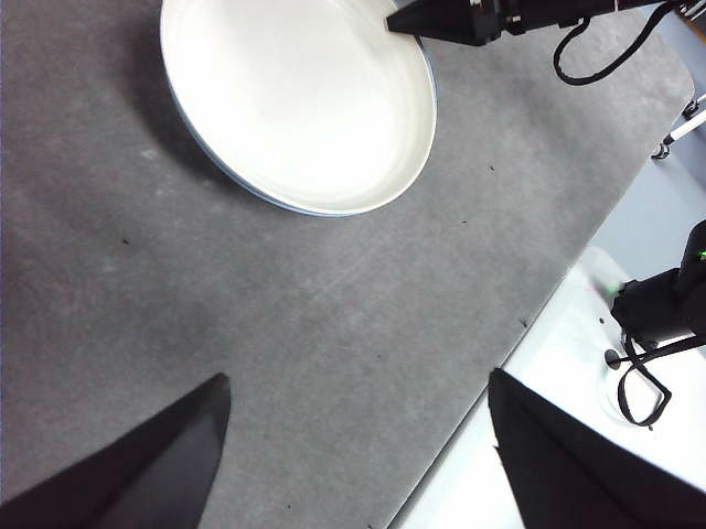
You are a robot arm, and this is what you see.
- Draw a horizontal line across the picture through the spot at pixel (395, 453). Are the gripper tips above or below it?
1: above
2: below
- 1: above
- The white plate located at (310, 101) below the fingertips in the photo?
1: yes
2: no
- 2: no
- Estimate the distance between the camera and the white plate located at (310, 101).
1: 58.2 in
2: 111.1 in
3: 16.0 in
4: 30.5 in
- 3: 16.0 in
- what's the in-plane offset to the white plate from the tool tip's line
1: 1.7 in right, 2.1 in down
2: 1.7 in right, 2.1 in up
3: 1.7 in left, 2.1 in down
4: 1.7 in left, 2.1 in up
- 4: 1.7 in left, 2.1 in up
